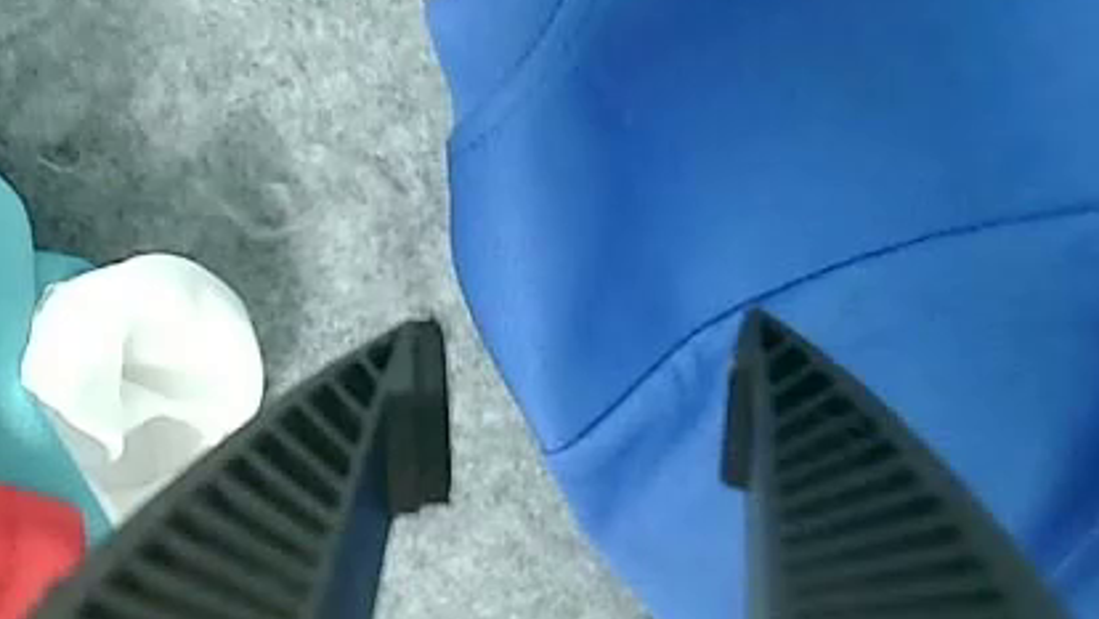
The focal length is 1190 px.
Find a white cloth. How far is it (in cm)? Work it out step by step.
Pixel: (144, 370)
Edge pixels: (55, 423), (243, 303)
Size in pixels = sqrt((243 - 55)^2 + (423 - 303)^2) = 223 px
True size ≈ 3.7 cm
Distance from the camera = focal length * true size / size in pixels = 1190 * 3.7 / 223 = 19.7 cm
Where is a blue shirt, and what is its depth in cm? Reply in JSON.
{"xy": [911, 3], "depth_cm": 20.8}
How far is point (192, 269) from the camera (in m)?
0.202
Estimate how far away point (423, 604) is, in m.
0.232
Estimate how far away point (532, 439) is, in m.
0.229
